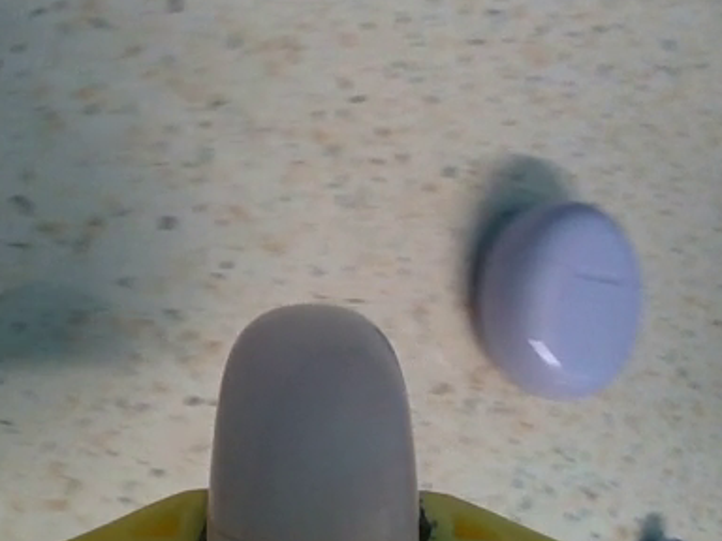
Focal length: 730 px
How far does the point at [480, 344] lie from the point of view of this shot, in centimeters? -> It's about 18 cm away.
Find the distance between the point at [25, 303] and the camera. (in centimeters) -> Close to 12 cm.
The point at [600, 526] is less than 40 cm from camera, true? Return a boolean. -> True
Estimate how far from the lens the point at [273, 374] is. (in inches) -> That's 3 in.
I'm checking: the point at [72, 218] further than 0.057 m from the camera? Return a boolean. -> True
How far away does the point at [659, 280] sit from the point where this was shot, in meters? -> 0.24 m from the camera.
